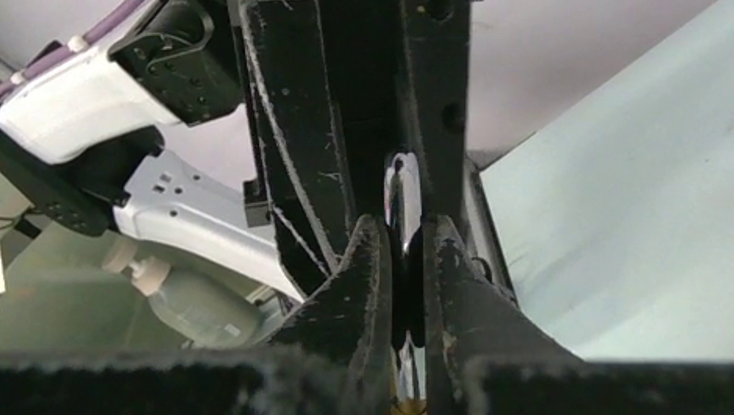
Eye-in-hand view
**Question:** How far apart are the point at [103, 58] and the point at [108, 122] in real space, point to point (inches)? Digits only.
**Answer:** 2.7

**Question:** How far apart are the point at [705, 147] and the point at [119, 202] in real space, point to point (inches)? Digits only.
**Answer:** 18.8

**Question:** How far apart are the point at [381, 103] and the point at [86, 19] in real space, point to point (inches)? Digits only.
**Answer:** 23.6

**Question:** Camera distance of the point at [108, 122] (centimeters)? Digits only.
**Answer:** 41.5

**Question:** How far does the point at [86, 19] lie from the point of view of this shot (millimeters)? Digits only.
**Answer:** 707

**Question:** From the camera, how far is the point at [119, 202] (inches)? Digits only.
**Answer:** 20.2

